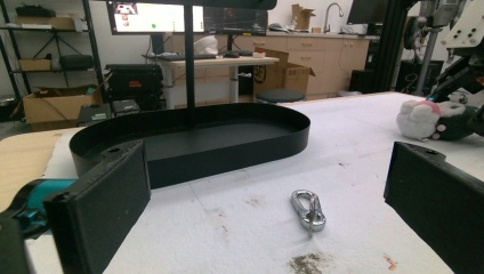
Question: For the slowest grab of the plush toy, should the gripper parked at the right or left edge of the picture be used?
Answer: left

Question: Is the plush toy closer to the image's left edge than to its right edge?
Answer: no

